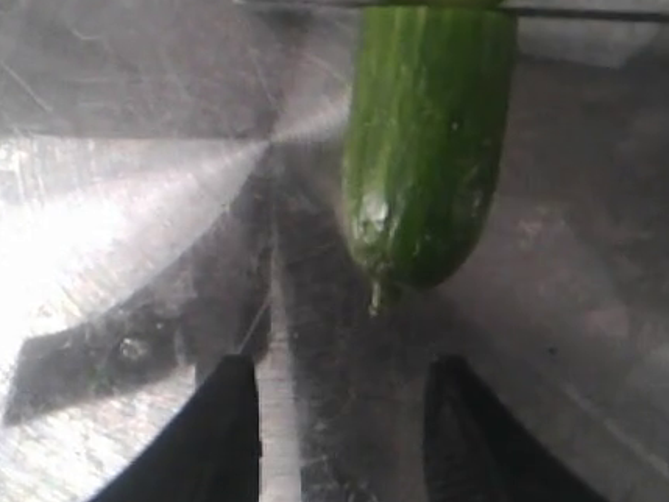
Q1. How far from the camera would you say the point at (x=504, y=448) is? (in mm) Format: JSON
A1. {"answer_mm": 90}

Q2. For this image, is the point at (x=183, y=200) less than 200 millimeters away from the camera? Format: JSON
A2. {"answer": true}

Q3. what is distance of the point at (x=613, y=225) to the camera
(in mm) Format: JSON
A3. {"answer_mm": 139}

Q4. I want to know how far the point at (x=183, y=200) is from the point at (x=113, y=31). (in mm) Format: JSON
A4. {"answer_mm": 31}

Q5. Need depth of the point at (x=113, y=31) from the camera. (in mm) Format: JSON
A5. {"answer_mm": 130}

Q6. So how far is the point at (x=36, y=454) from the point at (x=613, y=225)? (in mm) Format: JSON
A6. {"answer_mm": 110}

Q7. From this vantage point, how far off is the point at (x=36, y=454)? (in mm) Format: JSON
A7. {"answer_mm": 137}

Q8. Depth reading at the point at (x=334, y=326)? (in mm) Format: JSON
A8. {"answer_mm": 138}

